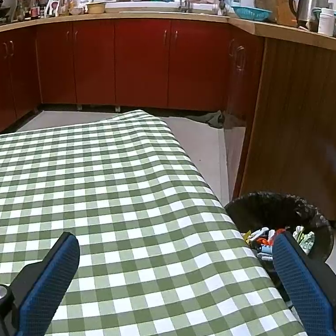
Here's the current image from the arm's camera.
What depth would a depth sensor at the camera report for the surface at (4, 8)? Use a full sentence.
The image puts the surface at (4, 8) at a depth of 59.5in.
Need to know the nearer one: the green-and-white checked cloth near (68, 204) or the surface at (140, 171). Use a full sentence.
Comparing the green-and-white checked cloth near (68, 204) and the surface at (140, 171), the smaller distance from the camera belongs to the green-and-white checked cloth near (68, 204).
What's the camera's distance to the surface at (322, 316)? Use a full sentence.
The surface at (322, 316) has a depth from the camera of 2.5in.
